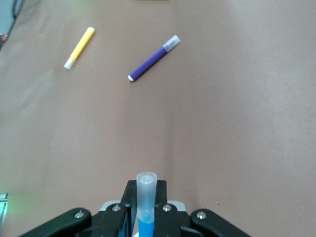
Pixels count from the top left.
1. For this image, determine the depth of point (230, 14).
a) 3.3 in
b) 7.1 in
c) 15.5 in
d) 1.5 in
c)
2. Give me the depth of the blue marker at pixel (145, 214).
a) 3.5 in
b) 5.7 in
b)
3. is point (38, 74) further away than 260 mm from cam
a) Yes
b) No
a)
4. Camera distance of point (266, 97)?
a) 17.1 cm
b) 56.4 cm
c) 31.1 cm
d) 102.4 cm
c)
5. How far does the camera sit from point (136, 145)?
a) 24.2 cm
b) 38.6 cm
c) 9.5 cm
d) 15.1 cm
b)
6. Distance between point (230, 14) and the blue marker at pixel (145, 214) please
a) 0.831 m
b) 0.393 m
b)
